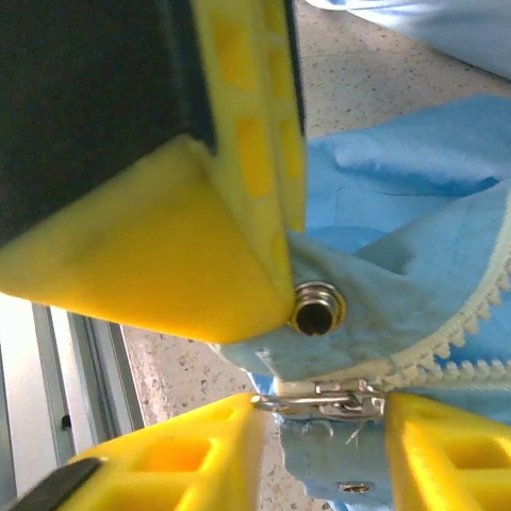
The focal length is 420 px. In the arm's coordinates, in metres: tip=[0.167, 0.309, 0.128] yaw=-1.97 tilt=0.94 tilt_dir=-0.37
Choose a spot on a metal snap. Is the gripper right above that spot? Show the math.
Metal snap: at (316, 309)
Going straight down, the gripper lands at: (323, 414)
Error right in the picture ~ 0.000 m
Error up in the picture ~ 0.012 m
Picture right, in the arm's axes = (cos(yaw), sin(yaw)) = (cos(-1.97), sin(-1.97)) = (-0.389, -0.921)
Picture up, in the arm's axes = (-sin(yaw), cos(yaw)) = (0.921, -0.389)
Move = error right * picture right + error up * picture up = 0.000 * (-0.389, -0.921) + 0.012 * (0.921, -0.389) = (0.011, -0.005) m
Goal = tip + move = (0.167, 0.309) + (0.011, -0.005) = (0.178, 0.304) m
Length of the move = sqrt(0.011**2 + (-0.005)**2) = 0.012 m
Lined up (within 0.02 m)? 0.012 < 0.02, so yes
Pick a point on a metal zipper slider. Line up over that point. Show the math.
Metal zipper slider: at (327, 401)
Going straight down, the gripper lands at: (323, 414)
Error right in the picture ~ 0.001 m
Error up in the picture ~ 0.000 m
Picture right, in the arm's axes = (cos(yaw), sin(yaw)) = (cos(-1.97), sin(-1.97)) = (-0.389, -0.921)
Picture up, in the arm's axes = (-sin(yaw), cos(yaw)) = (0.921, -0.389)
Move = error right * picture right + error up * picture up = 0.001 * (-0.389, -0.921) + 0.000 * (0.921, -0.389) = (0.000, -0.001) m
Goal = tip + move = (0.167, 0.309) + (0.000, -0.001) = (0.167, 0.308) m
Length of the move = sqrt(0.000**2 + (-0.001)**2) = 0.001 m
Lined up before the move (within 0.02 m)? 0.001 < 0.02, so yes
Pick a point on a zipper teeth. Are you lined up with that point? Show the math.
Zipper teeth: at (487, 309)
Going straight down, the gripper lands at: (323, 414)
Error right in the picture ~ 0.032 m
Error up in the picture ~ 0.016 m
Picture right, in the arm's axes = (cos(yaw), sin(yaw)) = (cos(-1.97), sin(-1.97)) = (-0.389, -0.921)
Picture up, in the arm's axes = (-sin(yaw), cos(yaw)) = (0.921, -0.389)
Move = error right * picture right + error up * picture up = 0.032 * (-0.389, -0.921) + 0.016 * (0.921, -0.389) = (0.002, -0.036) m
Goal = tip + move = (0.167, 0.309) + (0.002, -0.036) = (0.169, 0.273) m
Length of the move = sqrt(0.002**2 + (-0.036)**2) = 0.036 m
Lined up (within 0.02 m)? 0.036 >= 0.02, so no
